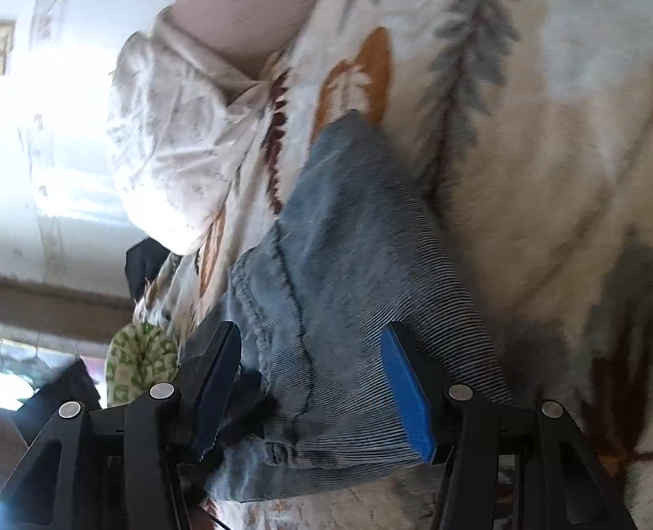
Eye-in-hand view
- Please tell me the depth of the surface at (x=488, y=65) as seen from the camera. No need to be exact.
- approximately 126 mm
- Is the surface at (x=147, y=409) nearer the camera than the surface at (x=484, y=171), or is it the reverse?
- the surface at (x=147, y=409)
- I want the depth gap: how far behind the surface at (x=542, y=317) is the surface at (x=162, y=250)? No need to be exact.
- approximately 608 mm
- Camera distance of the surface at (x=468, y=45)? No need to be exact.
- approximately 136 mm
